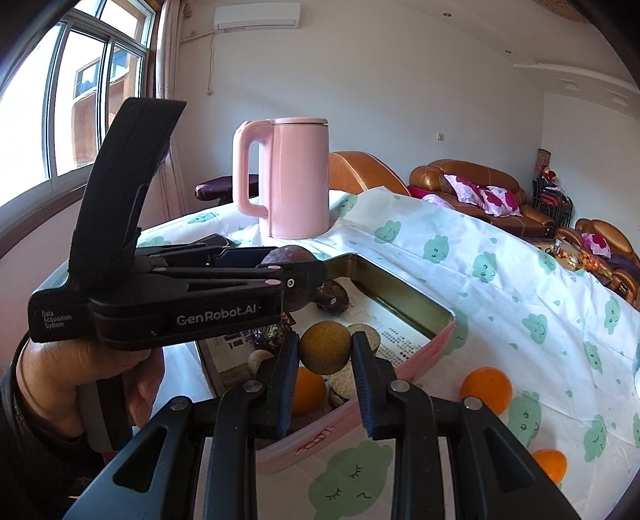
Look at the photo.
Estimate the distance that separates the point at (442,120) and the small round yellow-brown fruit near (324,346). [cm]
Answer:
314.1
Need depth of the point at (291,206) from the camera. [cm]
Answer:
40.6
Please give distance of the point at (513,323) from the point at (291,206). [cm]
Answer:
38.6
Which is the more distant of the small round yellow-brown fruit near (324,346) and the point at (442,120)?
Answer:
point at (442,120)
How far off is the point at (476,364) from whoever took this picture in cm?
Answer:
19.8
